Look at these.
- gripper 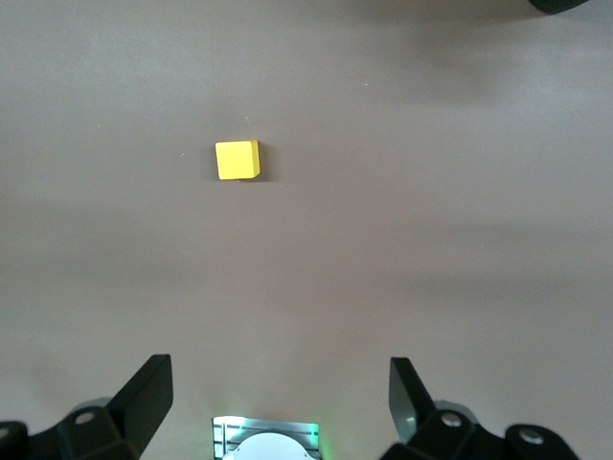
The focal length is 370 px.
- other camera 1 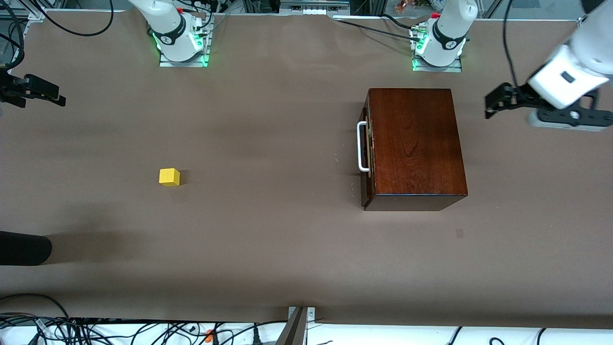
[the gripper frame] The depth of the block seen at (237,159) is 0.504 metres.
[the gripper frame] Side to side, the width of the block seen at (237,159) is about 0.059 metres.
